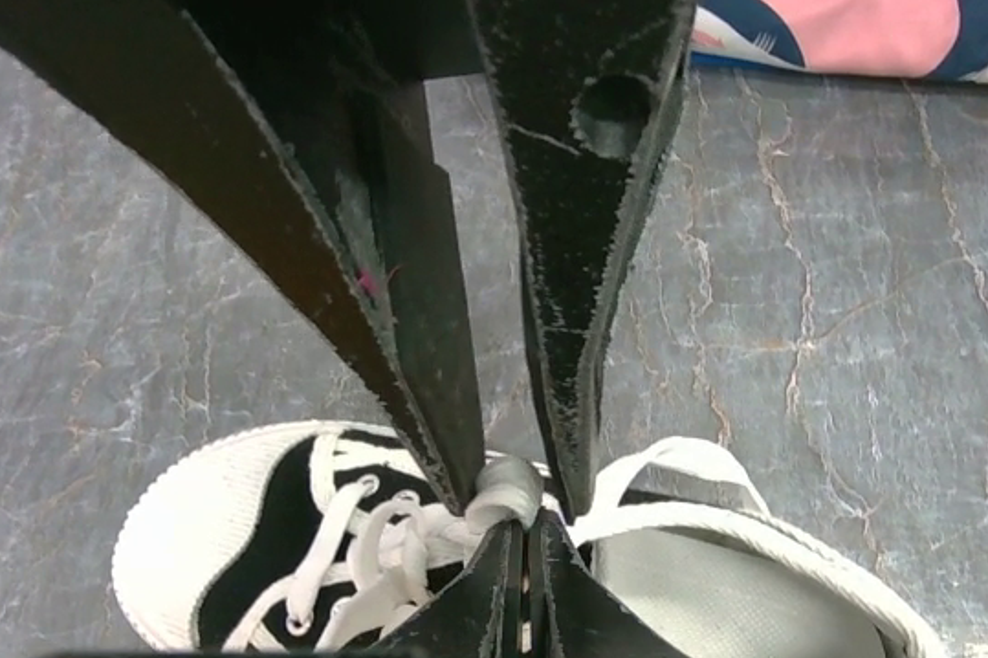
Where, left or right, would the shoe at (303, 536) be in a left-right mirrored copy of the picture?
right
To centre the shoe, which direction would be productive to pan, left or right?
left
